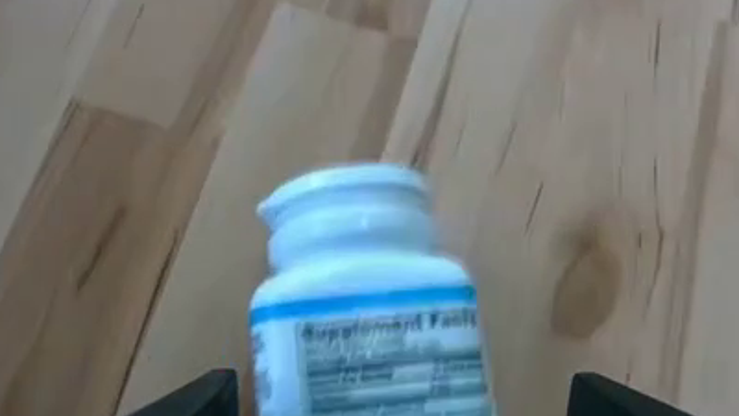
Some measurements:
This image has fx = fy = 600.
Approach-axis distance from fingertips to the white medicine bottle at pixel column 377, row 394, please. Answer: Approx. 0.006 m
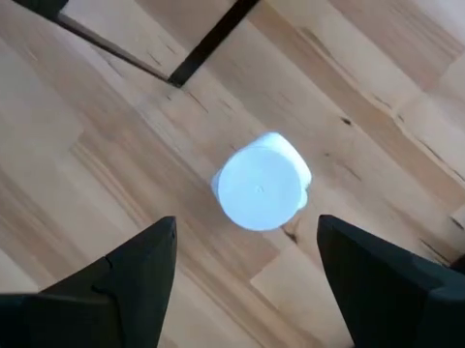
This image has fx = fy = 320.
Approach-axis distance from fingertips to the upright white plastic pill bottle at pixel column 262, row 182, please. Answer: Approx. 0.037 m
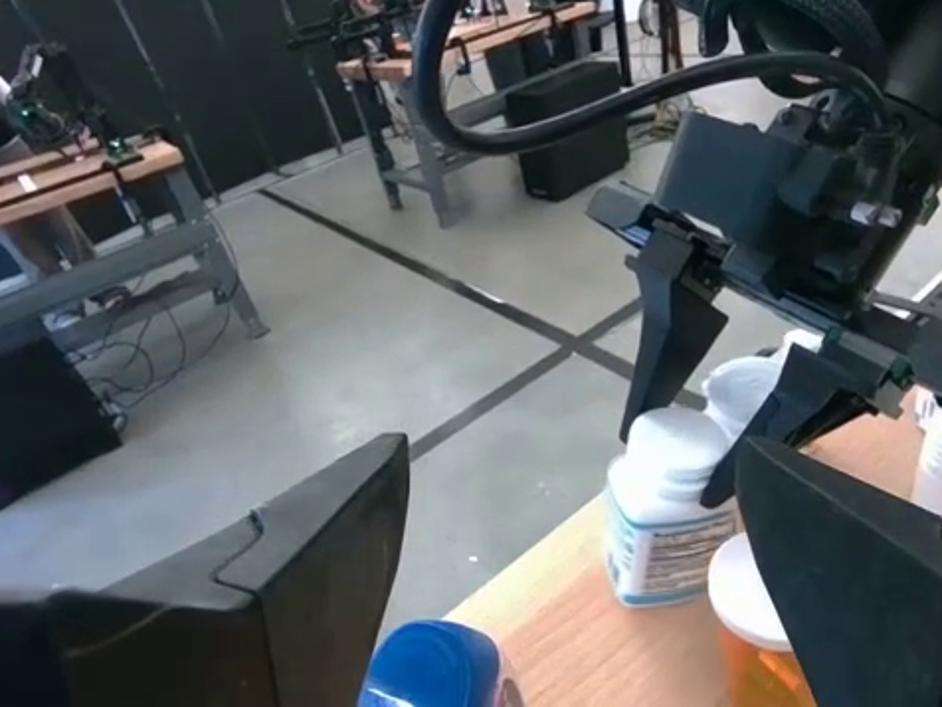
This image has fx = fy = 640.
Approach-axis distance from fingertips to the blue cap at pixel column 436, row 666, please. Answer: Approx. 0.055 m
